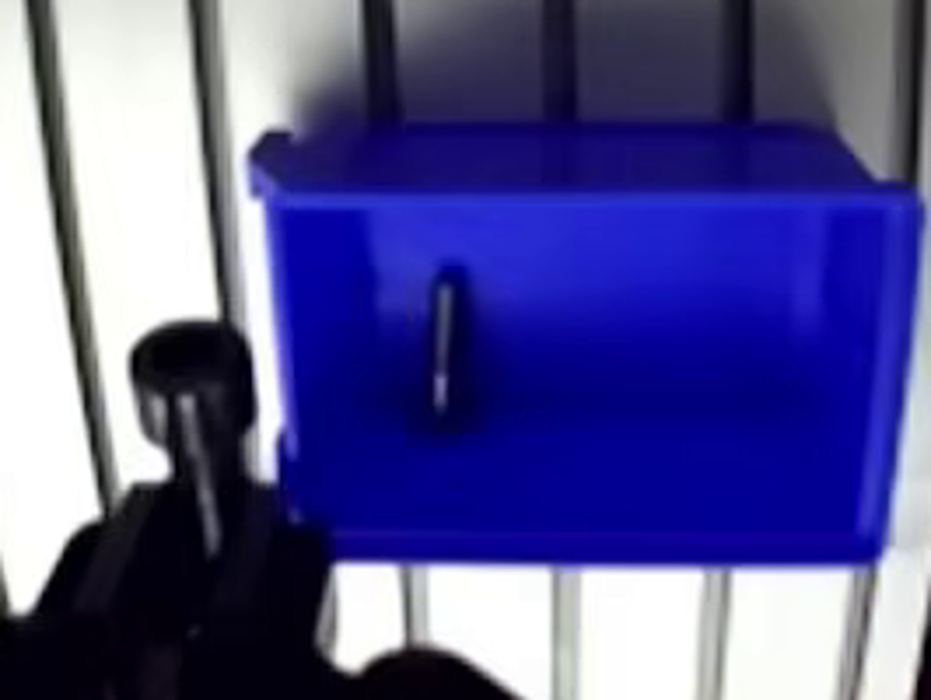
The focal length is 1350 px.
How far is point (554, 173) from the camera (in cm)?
32.2
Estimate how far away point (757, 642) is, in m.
0.443
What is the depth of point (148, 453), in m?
0.426
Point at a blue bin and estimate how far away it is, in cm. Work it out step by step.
Position in the image: (670, 264)
Opposite edges: (281, 346), (908, 346)
Apparent size = 908 - 281 = 627 px
True size ≈ 16.8 cm
Depth = focal length · true size / apparent size = 1350 · 16.8 / 627 = 36.2 cm
